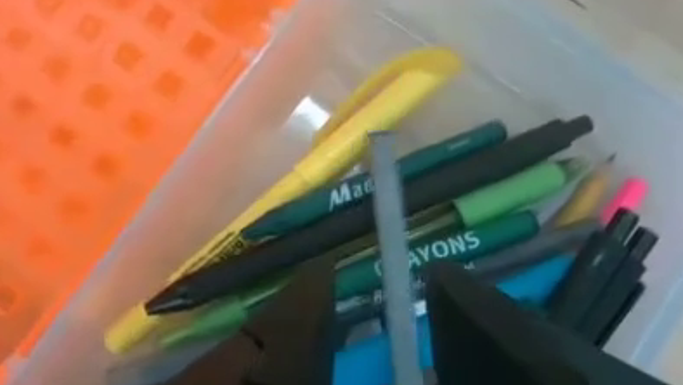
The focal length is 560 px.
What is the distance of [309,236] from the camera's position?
16.3 centimetres

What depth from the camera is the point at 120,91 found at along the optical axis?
0.611ft

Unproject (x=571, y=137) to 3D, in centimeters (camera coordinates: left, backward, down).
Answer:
(-7.1, -17.6, -1.7)

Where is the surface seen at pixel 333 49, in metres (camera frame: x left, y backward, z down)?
(0.003, -0.190, -0.048)

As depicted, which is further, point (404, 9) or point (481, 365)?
point (404, 9)

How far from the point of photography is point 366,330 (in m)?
0.160

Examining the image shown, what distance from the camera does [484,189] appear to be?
0.172 m

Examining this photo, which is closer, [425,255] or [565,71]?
[425,255]

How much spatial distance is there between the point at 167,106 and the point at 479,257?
111 millimetres

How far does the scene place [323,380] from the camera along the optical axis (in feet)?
0.265

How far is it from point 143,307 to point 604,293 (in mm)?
130

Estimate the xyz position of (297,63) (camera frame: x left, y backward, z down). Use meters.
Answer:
(0.015, -0.189, -0.044)

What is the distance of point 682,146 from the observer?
19.4cm

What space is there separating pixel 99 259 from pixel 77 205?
0.099ft

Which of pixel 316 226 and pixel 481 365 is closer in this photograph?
pixel 481 365

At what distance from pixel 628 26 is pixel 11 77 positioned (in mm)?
214

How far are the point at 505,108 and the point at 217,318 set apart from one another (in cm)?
11.4

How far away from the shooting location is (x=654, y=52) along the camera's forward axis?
198 millimetres

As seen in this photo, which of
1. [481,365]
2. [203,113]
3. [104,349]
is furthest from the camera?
[203,113]

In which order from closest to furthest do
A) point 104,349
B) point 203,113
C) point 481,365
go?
point 481,365
point 104,349
point 203,113

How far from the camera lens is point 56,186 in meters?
0.182

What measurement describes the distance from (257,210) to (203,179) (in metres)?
0.025

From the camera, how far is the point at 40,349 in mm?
160
